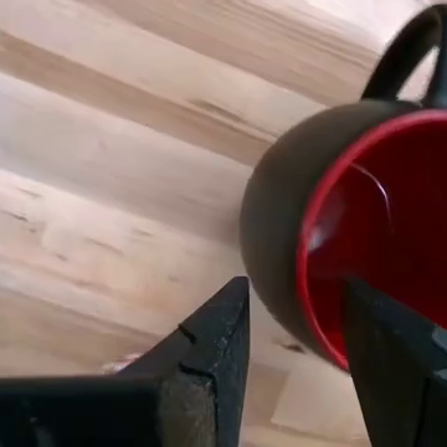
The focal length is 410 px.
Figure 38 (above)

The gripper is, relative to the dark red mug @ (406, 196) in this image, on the left.
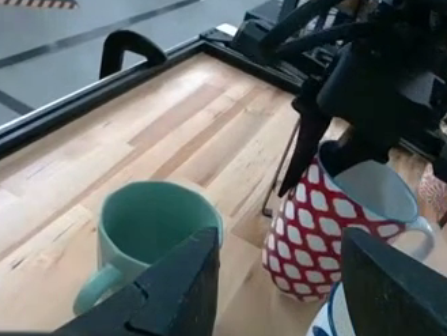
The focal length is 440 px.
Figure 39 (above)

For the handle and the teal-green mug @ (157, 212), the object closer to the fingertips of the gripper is the handle.
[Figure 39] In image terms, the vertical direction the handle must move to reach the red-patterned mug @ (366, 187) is up.
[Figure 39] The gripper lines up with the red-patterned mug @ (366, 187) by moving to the right.
